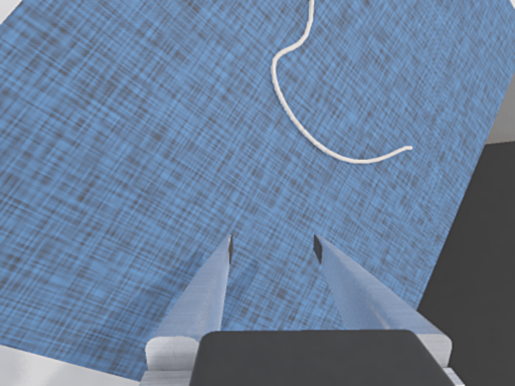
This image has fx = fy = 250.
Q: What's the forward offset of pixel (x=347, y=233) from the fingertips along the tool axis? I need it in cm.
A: 7.9 centimeters.
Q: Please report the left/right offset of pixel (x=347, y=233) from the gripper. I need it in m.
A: 0.080 meters right.
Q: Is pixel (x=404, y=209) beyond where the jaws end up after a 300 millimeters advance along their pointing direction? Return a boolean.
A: False
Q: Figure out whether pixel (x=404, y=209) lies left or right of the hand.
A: Right.
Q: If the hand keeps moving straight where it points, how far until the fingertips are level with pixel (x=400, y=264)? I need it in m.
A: 0.099 meters.
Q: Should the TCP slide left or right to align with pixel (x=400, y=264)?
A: Right.
